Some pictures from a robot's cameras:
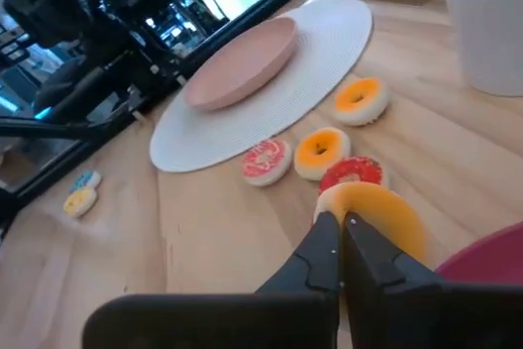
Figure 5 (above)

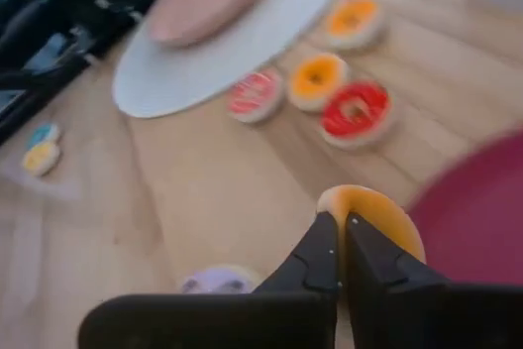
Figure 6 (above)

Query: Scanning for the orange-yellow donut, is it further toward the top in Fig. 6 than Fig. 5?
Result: yes
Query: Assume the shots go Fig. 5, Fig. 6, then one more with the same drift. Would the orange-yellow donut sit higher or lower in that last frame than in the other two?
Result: higher
